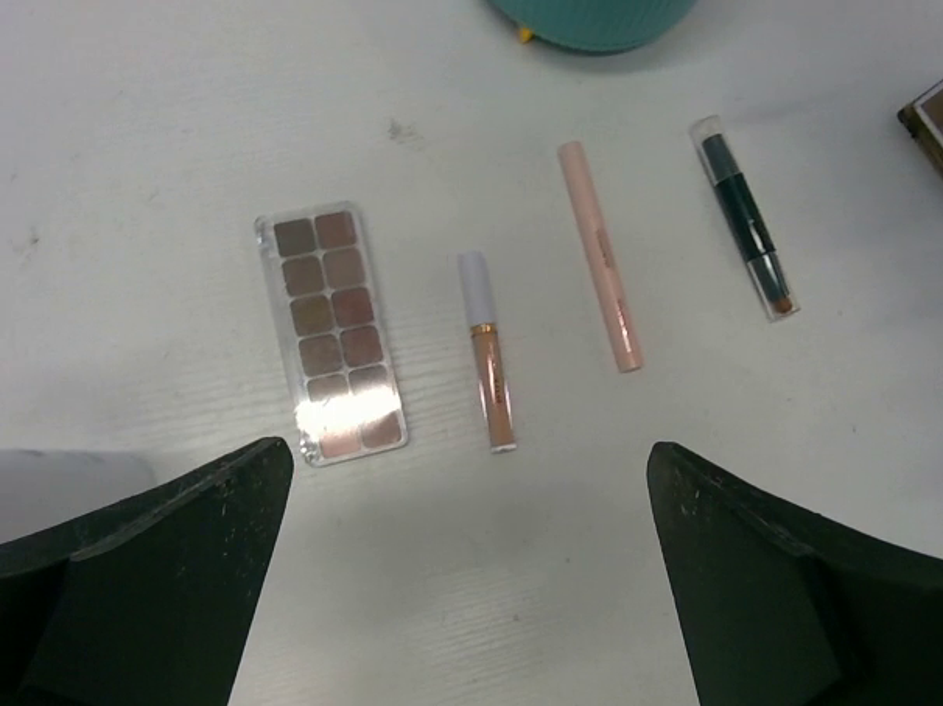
Input: Suppose a camera move to centre the palette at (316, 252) is too large. Which side of centre will the palette end up on, right or left?
Output: Right
Input: Shifting the gripper to the camera's left: is that moving closer to the palette?
Output: Yes
